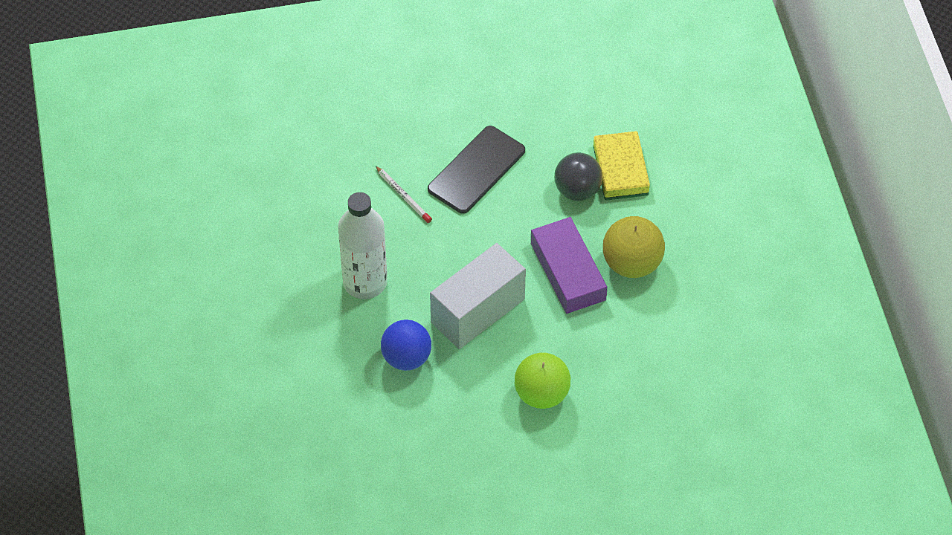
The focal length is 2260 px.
[request] How far into the scene is the point at <321, 93>, counting from the camera in meters?
[reply] Around 3.22m.
[request] In this photo, does the box near <477, 296> lie less than 2m from the point the shot was taken from?
[reply] No.
[request] How distant is the ball near <405, 345> from the box near <477, 296> in meters?
[reply] Around 0.12m.
[request] How far from the camera would you say the ball near <405, 345> is in meters?
[reply] Around 2.92m.
[request] Tell me how far into the scene the point at <741, 320> sits, measured from the camera. Give it in meters.
[reply] Around 3.01m.
[request] What's the z-distance of the point at <880, 381> from the camera in meters?
[reply] Around 2.96m.
[request] I need to know if the point at <638, 226> is closer than 1.3m to the camera.
[reply] No.
